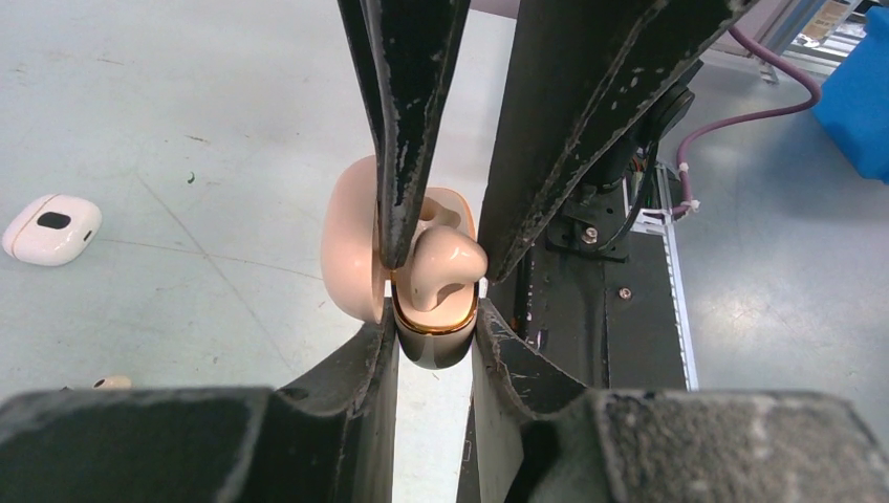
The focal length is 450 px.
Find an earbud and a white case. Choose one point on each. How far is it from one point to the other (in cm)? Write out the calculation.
Earbud: pixel (449, 264), depth ~ 10.7 cm
White case: pixel (50, 231), depth ~ 29.8 cm
Gap across the image ~ 26.6 cm
Depth gap = 29.8 - 10.7 = 19.1 cm
Distance = sqrt(gap across the image**2 + depth gap**2) = sqrt(26.6**2 + 19.1**2) = 32.7 cm
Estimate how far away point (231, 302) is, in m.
0.311
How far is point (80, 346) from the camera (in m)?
0.281
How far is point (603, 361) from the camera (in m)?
0.324
